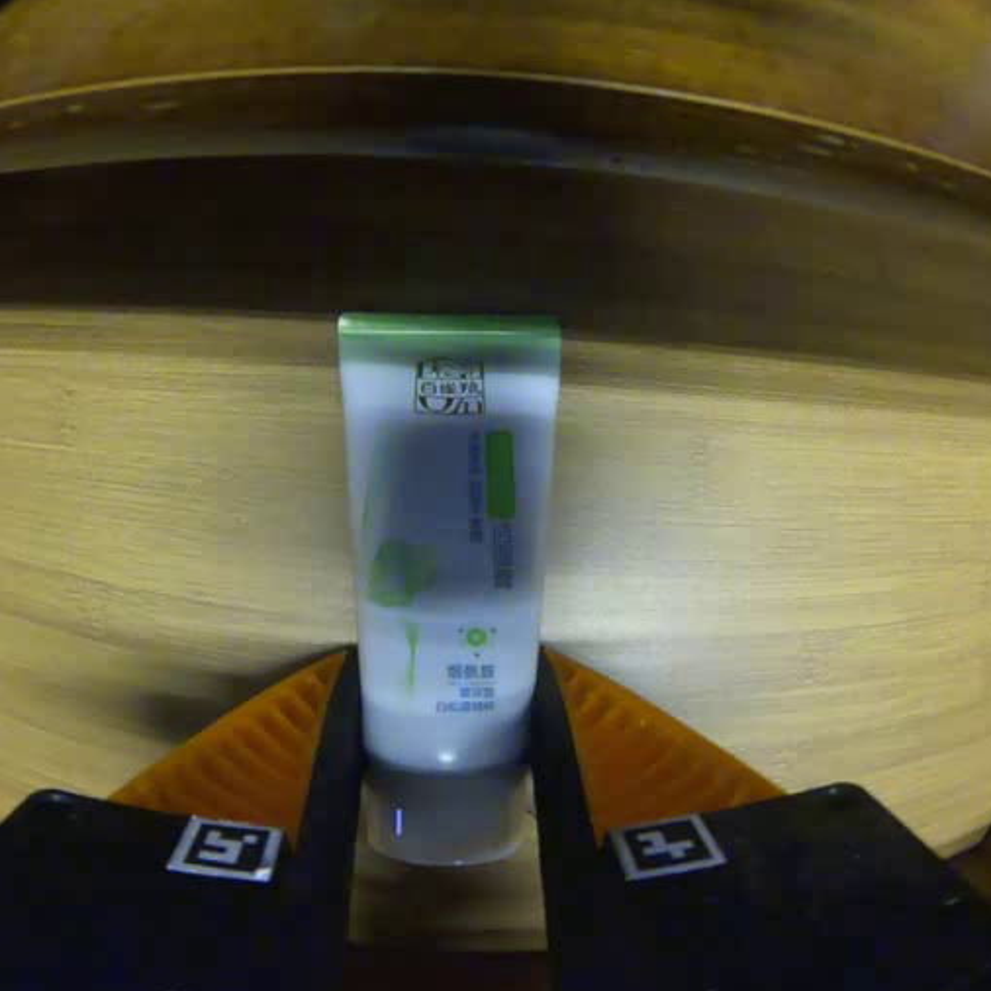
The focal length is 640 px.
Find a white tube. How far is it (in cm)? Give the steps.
Pixel: (447, 525)
Opposite edges: (357, 589), (541, 595)
Apparent size = √((541 − 357)² + (595 − 589)²) = 184 px
True size ≈ 3.5 cm
Depth = focal length × true size ÷ apparent size = 640 × 3.5 ÷ 184 = 12.2 cm
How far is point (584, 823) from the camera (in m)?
0.074
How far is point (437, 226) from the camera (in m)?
0.165
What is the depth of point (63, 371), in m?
0.168
